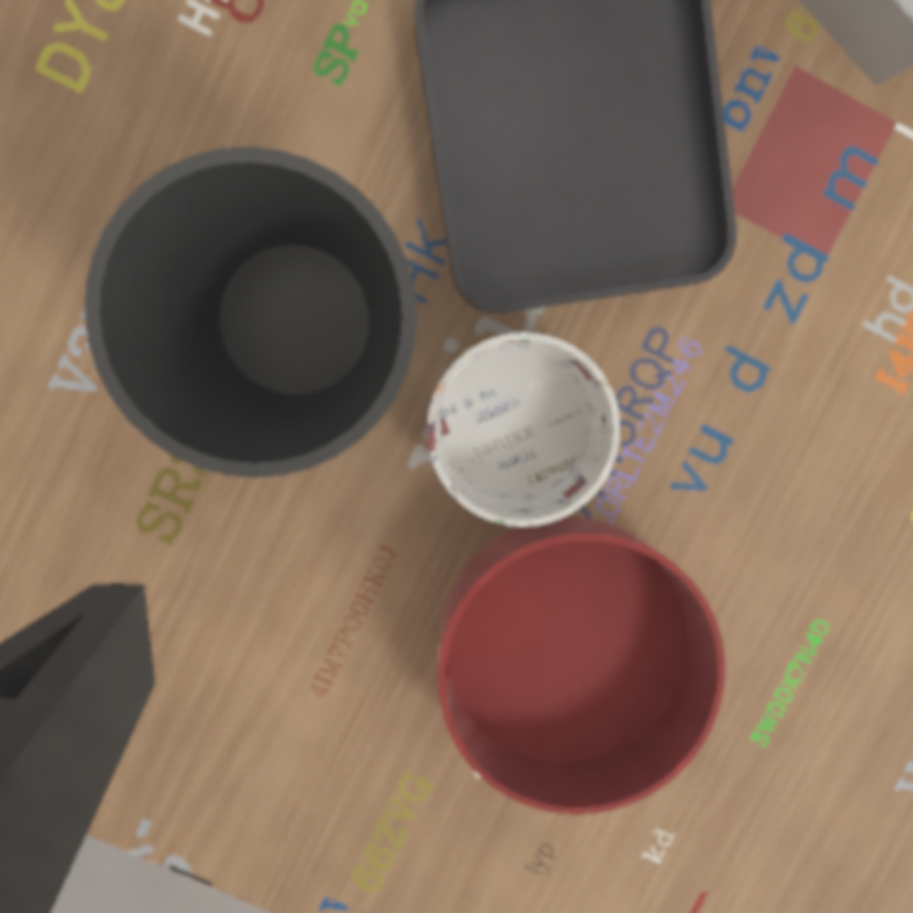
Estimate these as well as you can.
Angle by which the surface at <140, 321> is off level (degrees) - 83°
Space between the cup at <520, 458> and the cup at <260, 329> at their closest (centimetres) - 1.4 centimetres
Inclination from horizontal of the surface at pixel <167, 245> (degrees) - 83°
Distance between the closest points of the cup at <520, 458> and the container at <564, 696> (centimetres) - 0.4 centimetres
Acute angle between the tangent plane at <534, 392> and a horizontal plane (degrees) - 0°
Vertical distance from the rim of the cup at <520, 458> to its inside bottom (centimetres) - 2.7 centimetres
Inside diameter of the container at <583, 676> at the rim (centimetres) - 7.2 centimetres
